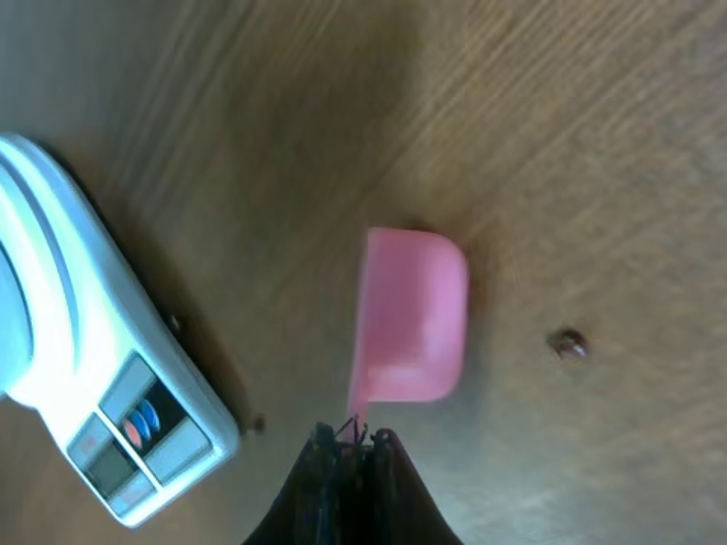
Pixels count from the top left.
front-most of the surface at x=508, y=361, the surface at x=134, y=380: the surface at x=508, y=361
the surface at x=140, y=320 observed depth: 8.7 inches
the surface at x=570, y=123 distance to camera: 4.6 inches
